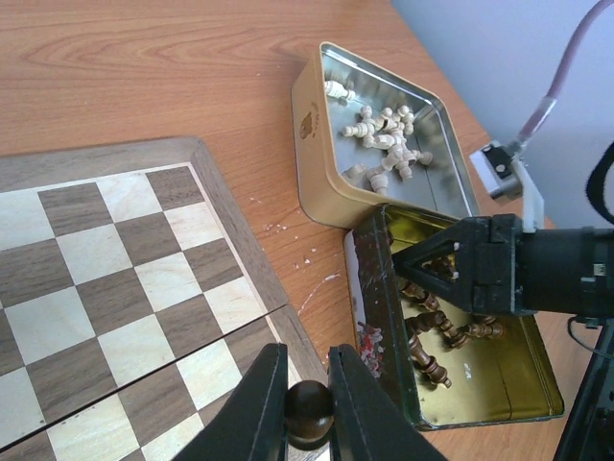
the spot at (283,78) camera range	41.2 centimetres.
deeper object, the spot at (104,333) vs the spot at (560,188)	The spot at (560,188).
farther from lens, the spot at (412,154) or the spot at (274,351)	The spot at (412,154).
the spot at (54,150) ↔ the spot at (274,351) distance	24.3 centimetres.
the spot at (54,150) distance to camera	24.9 centimetres.
Distance (the spot at (283,78), the spot at (560,188))	51.1 centimetres.
the spot at (29,168) z distance from camera	21.2 centimetres.
